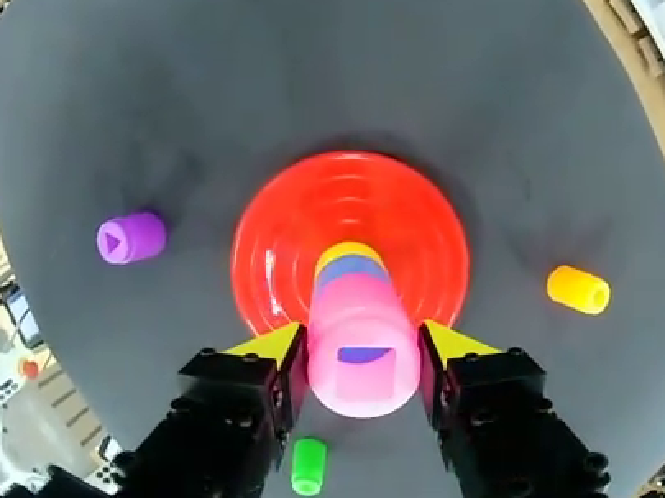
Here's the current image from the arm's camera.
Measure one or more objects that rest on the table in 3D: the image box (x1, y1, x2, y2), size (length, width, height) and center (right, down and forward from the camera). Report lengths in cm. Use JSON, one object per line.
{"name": "purple cup", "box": [97, 212, 167, 265], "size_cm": [3.5, 3.3, 5.1], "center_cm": [-14.8, -0.4, 23.2]}
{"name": "yellow cup", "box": [547, 265, 611, 316], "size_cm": [3.0, 2.9, 5.4], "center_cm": [19.2, 3.9, 23.0]}

